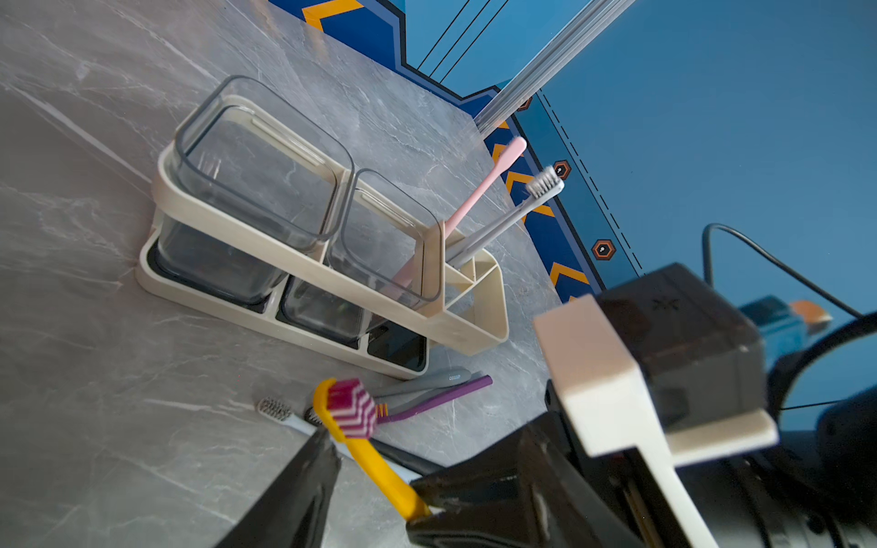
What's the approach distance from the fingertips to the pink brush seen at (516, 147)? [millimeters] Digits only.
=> 156
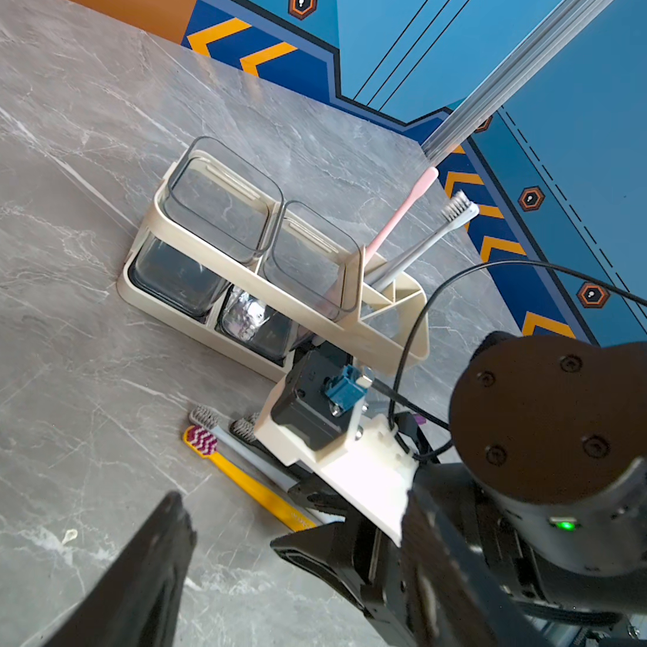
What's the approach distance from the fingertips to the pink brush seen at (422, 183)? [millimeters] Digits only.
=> 232
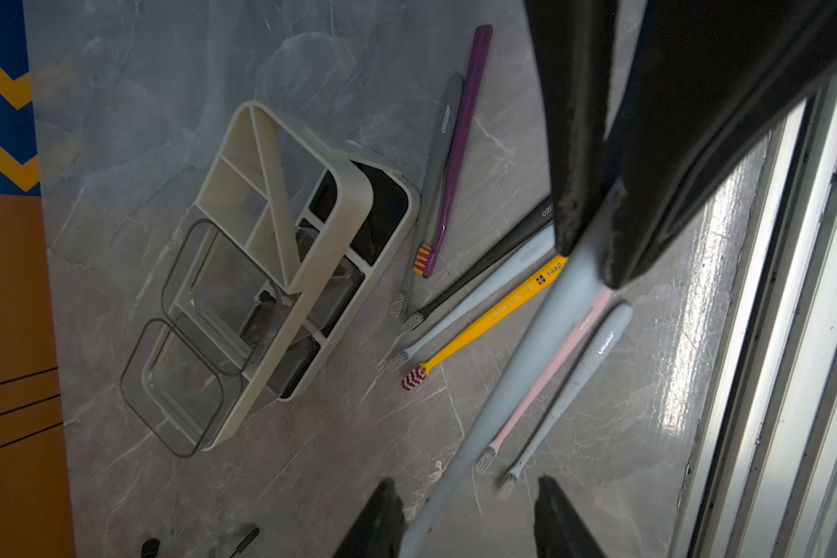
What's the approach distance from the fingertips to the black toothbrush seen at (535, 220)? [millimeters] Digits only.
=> 204
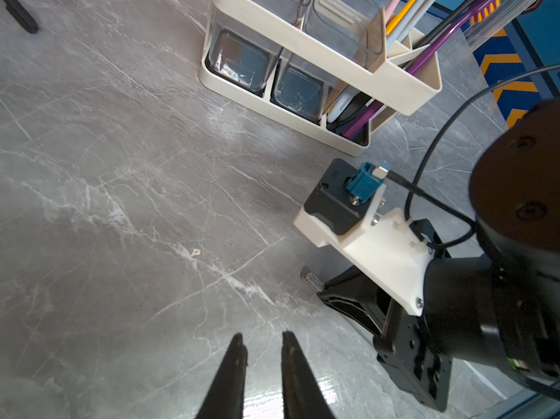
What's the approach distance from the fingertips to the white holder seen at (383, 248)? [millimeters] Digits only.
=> 60
